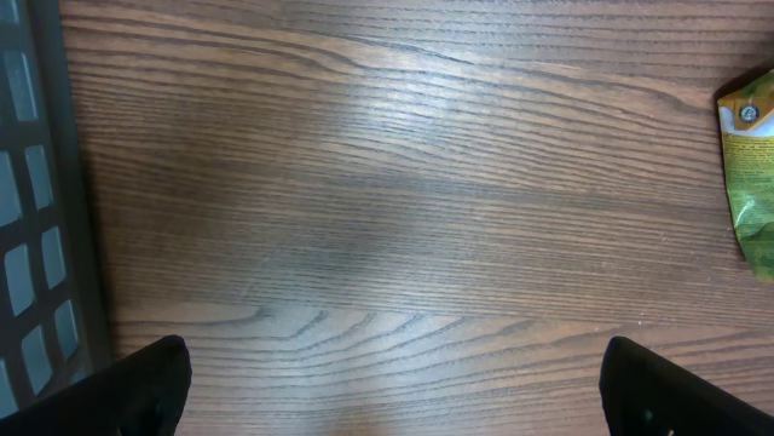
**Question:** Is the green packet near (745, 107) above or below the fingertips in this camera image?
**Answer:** above

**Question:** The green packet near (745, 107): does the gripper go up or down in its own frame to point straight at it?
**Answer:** up

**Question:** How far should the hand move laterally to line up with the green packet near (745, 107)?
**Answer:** right 0.212m

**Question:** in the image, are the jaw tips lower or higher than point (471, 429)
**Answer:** higher

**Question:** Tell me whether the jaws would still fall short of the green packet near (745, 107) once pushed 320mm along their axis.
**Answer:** no

